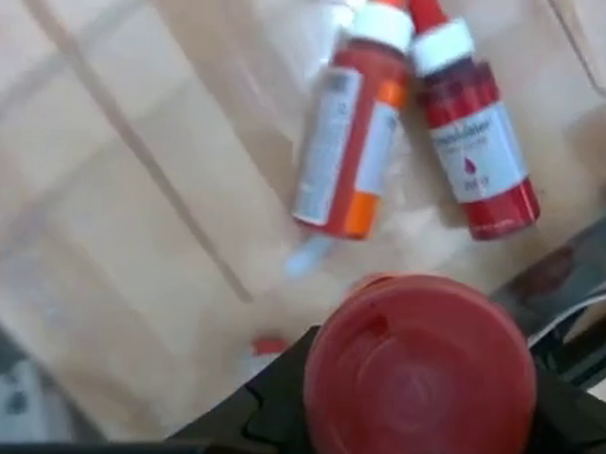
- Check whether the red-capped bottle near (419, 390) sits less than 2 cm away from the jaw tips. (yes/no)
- no
